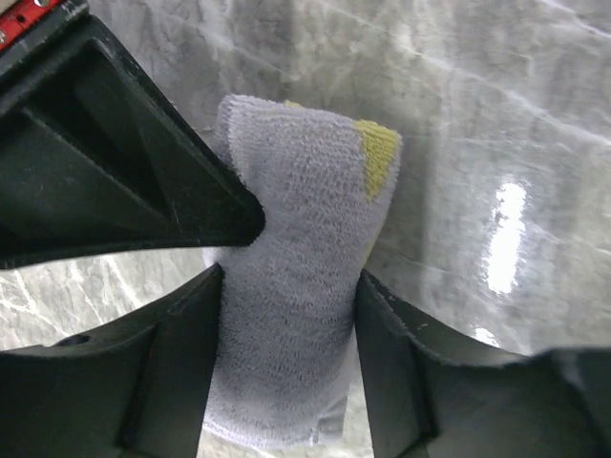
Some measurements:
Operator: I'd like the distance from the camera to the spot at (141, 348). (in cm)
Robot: ~7.4 cm
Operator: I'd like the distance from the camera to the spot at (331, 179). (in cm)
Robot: ~11.8 cm
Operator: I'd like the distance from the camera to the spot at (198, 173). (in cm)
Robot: ~11.1 cm
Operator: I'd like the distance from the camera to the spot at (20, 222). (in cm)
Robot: ~9.4 cm
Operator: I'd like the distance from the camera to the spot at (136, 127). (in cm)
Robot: ~9.7 cm
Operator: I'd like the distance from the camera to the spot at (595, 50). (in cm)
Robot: ~12.1 cm
